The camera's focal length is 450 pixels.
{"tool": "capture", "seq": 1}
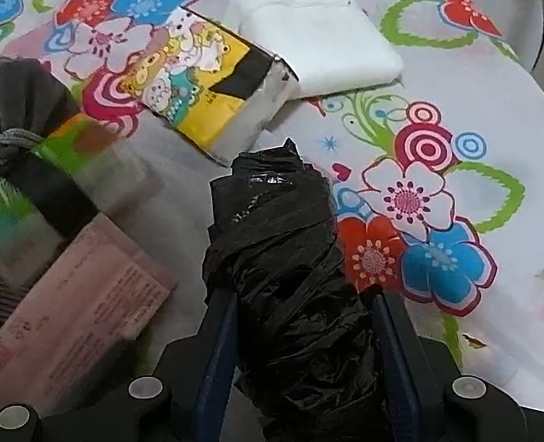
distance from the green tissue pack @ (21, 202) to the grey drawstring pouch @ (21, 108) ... 4.8 centimeters
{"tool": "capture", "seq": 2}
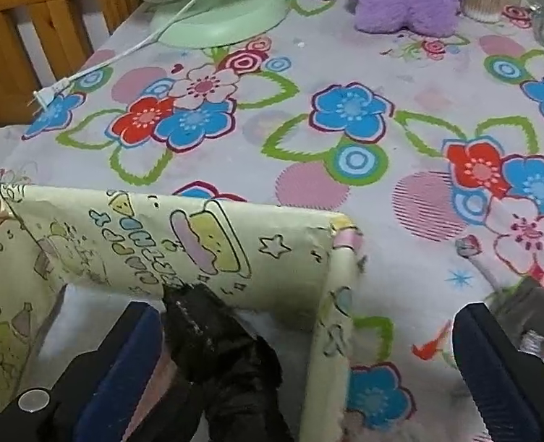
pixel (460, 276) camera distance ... 26.2 centimeters
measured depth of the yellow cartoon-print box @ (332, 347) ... 14.5 centimeters
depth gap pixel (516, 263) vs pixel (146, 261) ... 3.9 centimeters
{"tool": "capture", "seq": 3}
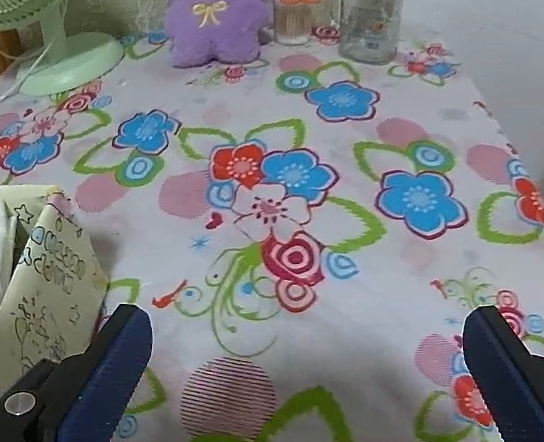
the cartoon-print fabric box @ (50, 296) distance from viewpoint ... 22.7 centimeters
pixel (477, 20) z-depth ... 62.7 centimeters
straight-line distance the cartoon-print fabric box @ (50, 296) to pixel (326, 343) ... 17.2 centimeters
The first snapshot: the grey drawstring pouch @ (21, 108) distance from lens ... 17.3 centimeters
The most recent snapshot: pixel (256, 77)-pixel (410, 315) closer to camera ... Pixel (410, 315)
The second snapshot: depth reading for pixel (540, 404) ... 6.9 centimeters
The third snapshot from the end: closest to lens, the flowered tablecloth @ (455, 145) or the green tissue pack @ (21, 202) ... The green tissue pack
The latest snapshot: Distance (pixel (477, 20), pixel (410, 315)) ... 57.4 centimeters
